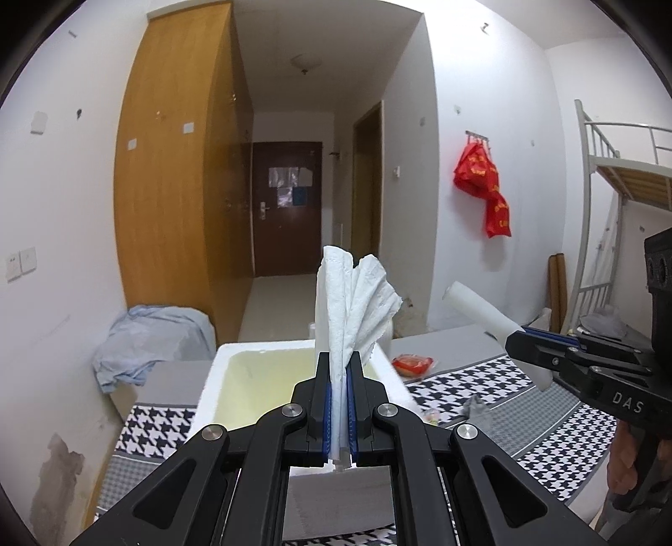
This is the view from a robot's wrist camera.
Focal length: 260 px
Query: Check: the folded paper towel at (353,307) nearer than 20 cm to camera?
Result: yes
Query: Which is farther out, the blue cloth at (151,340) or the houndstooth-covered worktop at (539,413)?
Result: the blue cloth
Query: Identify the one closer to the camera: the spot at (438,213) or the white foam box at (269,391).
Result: the white foam box at (269,391)
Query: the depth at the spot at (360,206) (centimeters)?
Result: 276.4 cm
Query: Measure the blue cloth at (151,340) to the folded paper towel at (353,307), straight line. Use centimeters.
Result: 122.9 cm
